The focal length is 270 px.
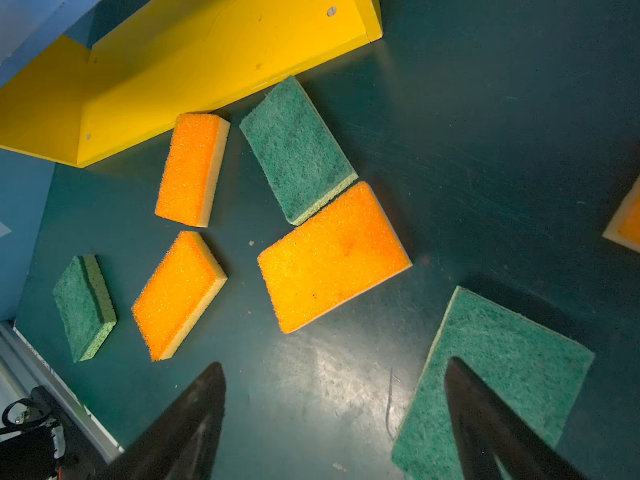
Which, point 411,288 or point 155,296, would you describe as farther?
point 155,296

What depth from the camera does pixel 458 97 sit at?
0.637 ft

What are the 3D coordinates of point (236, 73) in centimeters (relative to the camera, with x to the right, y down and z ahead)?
(-9.3, -17.5, 29.1)

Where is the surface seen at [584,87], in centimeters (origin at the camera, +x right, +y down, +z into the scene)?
(17.0, -9.2, 16.0)

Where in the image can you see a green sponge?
(504, 365)

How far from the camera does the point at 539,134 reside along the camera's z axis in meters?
0.170

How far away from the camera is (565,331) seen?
6.29 inches

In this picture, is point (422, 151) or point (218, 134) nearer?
point (422, 151)

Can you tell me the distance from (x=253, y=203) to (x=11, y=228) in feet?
1.867

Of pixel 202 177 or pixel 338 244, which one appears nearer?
pixel 338 244

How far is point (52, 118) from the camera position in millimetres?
415

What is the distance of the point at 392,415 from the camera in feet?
0.667

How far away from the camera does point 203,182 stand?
0.292m

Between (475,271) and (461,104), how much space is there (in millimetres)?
116

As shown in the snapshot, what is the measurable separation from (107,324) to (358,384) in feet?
1.085

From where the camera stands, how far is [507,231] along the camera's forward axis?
17.6 cm

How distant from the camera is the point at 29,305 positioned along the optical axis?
1.623 feet

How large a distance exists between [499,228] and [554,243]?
0.100 ft
